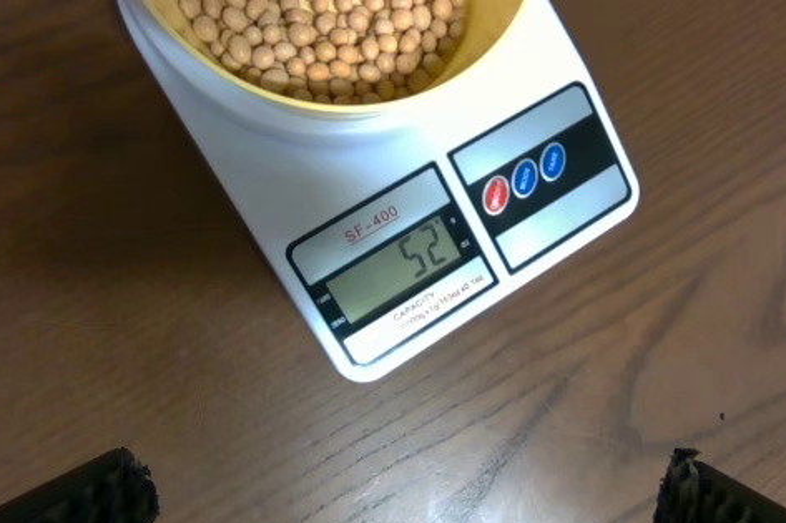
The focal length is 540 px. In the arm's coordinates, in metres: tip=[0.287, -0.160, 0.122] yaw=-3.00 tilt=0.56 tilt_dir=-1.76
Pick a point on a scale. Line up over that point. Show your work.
Scale: at (542, 216)
Going straight down, the gripper lands at: (347, 401)
Offset right in the image: about 0.078 m
Offset up in the image: about 0.078 m
Image right, in the arm's axes = (cos(yaw), sin(yaw)) = (cos(-3.00), sin(-3.00)) = (-0.990, -0.141)
Image up, in the arm's axes = (-sin(yaw), cos(yaw)) = (0.141, -0.990)
Move = offset right * image right + offset up * image up = 0.078 * (-0.990, -0.141) + 0.078 * (0.141, -0.990) = (-0.066, -0.088) m
Target = tip + move = (0.287, -0.160) + (-0.066, -0.088) = (0.221, -0.248) m
Distance to move = sqrt((-0.066)^2 + (-0.088)^2) = 0.110 m
Lined up already (within 0.02 m)? 0.110 >= 0.02, so no
